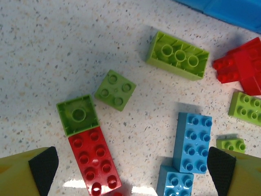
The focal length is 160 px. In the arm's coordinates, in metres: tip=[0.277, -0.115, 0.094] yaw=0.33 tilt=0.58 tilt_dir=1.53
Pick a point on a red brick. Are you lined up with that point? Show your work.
Red brick: at (94, 161)
Going straight down, the gripper lands at: (115, 134)
Error right in the image ≈ -0.022 m
Error up in the image ≈ -0.022 m
Image right, in the arm's axes = (cos(yaw), sin(yaw)) = (cos(0.33), sin(0.33)) = (0.946, 0.324)
Image up, in the arm's axes = (-sin(yaw), cos(yaw)) = (-0.324, 0.946)
Move = error right × image right + error up × image up = -0.022 × (0.946, 0.324) + (-0.022) × (-0.324, 0.946) = (-0.014, -0.028) m
New position = tip + move = (0.277, -0.115) + (-0.014, -0.028) = (0.263, -0.143) m
Length of the move = √((-0.014)² + (-0.028)²) = 0.031 m
Lined up (within 0.02 m)? 0.031 ≥ 0.02, so no
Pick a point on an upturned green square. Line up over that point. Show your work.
Upturned green square: at (77, 115)
Going straight down, the gripper lands at: (115, 134)
Error right in the image ≈ -0.038 m
Error up in the image ≈ 0.022 m
Image right, in the arm's axes = (cos(yaw), sin(yaw)) = (cos(0.33), sin(0.33)) = (0.946, 0.324)
Image up, in the arm's axes = (-sin(yaw), cos(yaw)) = (-0.324, 0.946)
Move = error right × image right + error up × image up = -0.038 × (0.946, 0.324) + 0.022 × (-0.324, 0.946) = (-0.043, 0.008) m
New position = tip + move = (0.277, -0.115) + (-0.043, 0.008) = (0.234, -0.107) m
Length of the move = √((-0.043)² + 0.008²) = 0.044 m
Already lined up (within 0.02 m)? 0.044 ≥ 0.02, so no
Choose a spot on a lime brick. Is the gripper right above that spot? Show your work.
Lime brick: at (177, 55)
Going straight down, the gripper lands at: (115, 134)
Error right in the image ≈ 0.067 m
Error up in the image ≈ 0.087 m
Image right, in the arm's axes = (cos(yaw), sin(yaw)) = (cos(0.33), sin(0.33)) = (0.946, 0.324)
Image up, in the arm's axes = (-sin(yaw), cos(yaw)) = (-0.324, 0.946)
Move = error right × image right + error up × image up = 0.067 × (0.946, 0.324) + 0.087 × (-0.324, 0.946) = (0.035, 0.104) m
New position = tip + move = (0.277, -0.115) + (0.035, 0.104) = (0.312, -0.011) m
Length of the move = √(0.035² + 0.104²) = 0.110 m
Lined up (within 0.02 m)? 0.110 ≥ 0.02, so no
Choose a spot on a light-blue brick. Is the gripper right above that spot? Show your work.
Light-blue brick: at (192, 142)
Going straight down, the gripper lands at: (115, 134)
Error right in the image ≈ 0.081 m
Error up in the image ≈ -0.009 m
Image right, in the arm's axes = (cos(yaw), sin(yaw)) = (cos(0.33), sin(0.33)) = (0.946, 0.324)
Image up, in the arm's axes = (-sin(yaw), cos(yaw)) = (-0.324, 0.946)
Move = error right × image right + error up × image up = 0.081 × (0.946, 0.324) + (-0.009) × (-0.324, 0.946) = (0.080, 0.018) m
New position = tip + move = (0.277, -0.115) + (0.080, 0.018) = (0.357, -0.097) m
Length of the move = √(0.080² + 0.018²) = 0.082 m
Lined up (within 0.02 m)? 0.082 ≥ 0.02, so no
